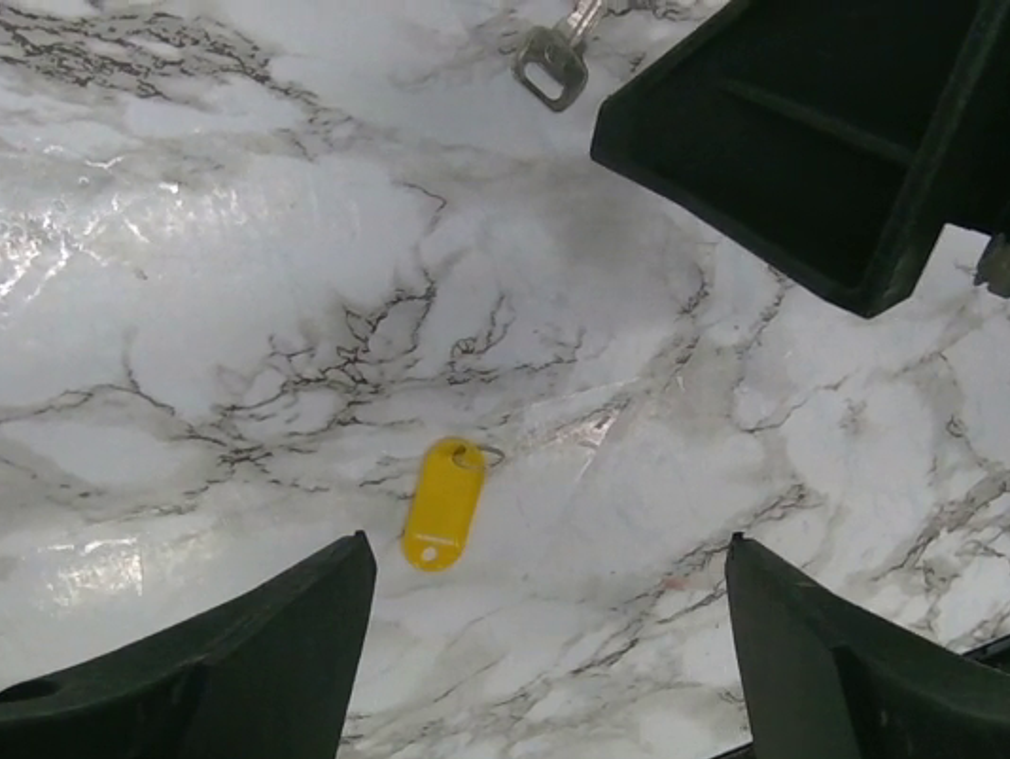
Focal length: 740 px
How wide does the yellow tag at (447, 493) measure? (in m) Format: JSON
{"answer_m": 0.021}
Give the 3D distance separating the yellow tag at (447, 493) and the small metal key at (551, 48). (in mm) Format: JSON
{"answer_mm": 153}
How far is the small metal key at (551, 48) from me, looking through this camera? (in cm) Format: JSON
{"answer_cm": 24.2}
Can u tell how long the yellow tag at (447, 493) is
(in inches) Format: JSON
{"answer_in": 1.9}
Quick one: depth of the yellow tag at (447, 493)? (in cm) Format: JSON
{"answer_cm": 26.1}
